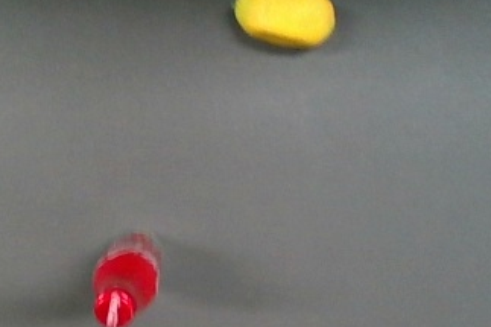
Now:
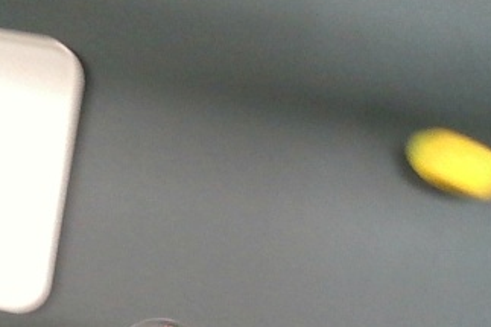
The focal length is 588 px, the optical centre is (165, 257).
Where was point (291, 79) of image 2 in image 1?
out of view
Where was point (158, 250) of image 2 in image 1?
[1, 167]
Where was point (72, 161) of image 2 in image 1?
out of view
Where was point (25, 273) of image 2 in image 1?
out of view
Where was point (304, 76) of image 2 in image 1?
out of view
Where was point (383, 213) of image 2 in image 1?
[224, 83]
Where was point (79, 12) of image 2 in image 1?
out of view
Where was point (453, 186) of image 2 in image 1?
[280, 36]
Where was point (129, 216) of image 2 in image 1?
out of view
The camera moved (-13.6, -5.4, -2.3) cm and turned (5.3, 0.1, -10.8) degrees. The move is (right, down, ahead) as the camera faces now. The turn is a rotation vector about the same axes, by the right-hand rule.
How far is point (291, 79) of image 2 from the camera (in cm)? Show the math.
Match in image 1: out of view, so can't triangulate
Depth ≈ 56.2 cm
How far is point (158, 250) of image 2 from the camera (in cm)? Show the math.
Match in image 1: (1, 167)
Lens distortion: small
Without the rotation = (1, 167) rotated by (-5.3, -0.1, 10.8) degrees = (16, 193)
Shift in x = 16 − 158 = -142 px
Pixels from centre = 16 − 165 = -149 px
Depth = (focal length × move right − pixels from centre × move ahead) ÷ shift = (588 × (-13.6) − (-149) × (-2.3)) ÷ (-142) = (-7996.8 − 342.7) ÷ (-142) = -8339.5 ÷ (-142) = 58.7 cm
